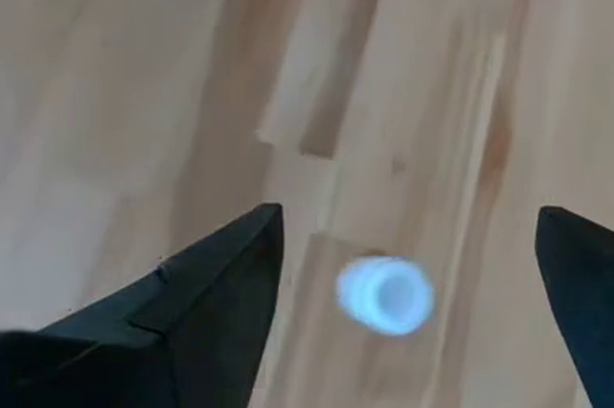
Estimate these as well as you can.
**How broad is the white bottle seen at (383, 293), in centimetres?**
3.6 centimetres

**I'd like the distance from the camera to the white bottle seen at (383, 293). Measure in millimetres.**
244 millimetres

